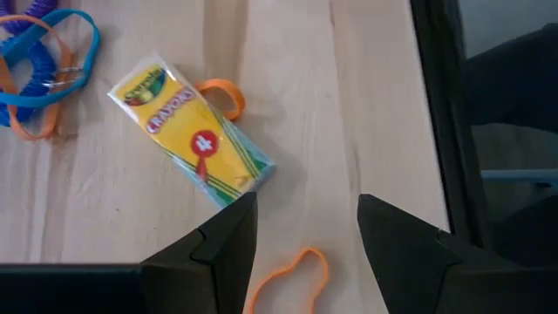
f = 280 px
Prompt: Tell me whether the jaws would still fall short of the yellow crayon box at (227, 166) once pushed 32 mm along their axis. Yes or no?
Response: Yes

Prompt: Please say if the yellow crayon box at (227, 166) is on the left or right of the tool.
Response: Left

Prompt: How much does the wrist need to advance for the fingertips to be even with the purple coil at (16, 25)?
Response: Approximately 9.8 cm

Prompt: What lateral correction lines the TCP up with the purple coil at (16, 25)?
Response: 17.8 cm left

